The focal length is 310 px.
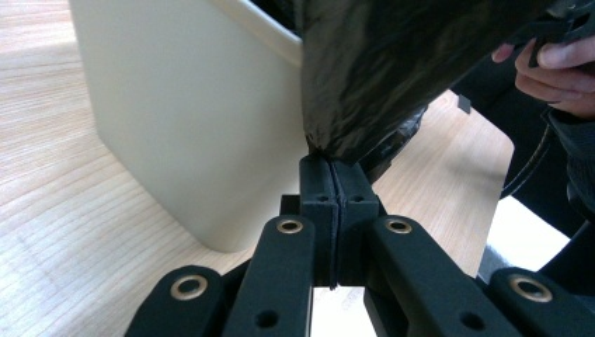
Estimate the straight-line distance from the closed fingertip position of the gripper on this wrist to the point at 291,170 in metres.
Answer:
0.017

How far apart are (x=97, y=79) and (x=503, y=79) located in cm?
125.8

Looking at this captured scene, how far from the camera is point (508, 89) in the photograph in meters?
1.067

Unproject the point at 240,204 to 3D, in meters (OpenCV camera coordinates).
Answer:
(-0.029, 0.018, 0.153)

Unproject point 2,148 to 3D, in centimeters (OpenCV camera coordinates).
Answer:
(-16.9, -1.2, 17.3)

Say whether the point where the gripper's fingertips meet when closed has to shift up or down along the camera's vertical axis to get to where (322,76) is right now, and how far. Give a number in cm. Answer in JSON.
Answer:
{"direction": "up", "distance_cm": 3.2}

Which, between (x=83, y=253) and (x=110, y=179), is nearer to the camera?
(x=83, y=253)

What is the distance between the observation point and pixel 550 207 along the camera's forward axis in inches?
43.42

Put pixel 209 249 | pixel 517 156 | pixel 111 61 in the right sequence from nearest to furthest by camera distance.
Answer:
pixel 111 61, pixel 209 249, pixel 517 156

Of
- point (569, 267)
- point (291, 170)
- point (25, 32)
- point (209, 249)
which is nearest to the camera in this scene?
point (291, 170)

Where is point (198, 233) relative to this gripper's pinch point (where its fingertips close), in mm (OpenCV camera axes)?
(-69, 31, 68)

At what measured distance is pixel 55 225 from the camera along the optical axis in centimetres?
16.0

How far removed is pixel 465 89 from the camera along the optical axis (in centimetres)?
115.8

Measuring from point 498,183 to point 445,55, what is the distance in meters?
0.375

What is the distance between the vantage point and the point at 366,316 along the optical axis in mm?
195

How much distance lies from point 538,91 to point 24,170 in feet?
1.176

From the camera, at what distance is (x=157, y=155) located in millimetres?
166

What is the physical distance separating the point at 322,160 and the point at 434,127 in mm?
340

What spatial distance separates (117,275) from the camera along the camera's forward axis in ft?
0.516

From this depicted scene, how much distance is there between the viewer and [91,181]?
18.1 centimetres

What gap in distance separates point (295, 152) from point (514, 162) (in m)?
1.319

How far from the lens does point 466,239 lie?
0.929ft

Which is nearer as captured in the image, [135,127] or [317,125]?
[317,125]

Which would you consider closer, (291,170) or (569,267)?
(291,170)

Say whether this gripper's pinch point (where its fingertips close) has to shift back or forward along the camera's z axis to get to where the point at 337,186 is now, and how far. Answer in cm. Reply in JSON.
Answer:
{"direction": "back", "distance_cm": 2.8}

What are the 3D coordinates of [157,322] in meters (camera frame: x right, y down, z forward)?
(-0.023, 0.025, 0.049)

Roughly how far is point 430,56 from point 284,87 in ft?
0.140
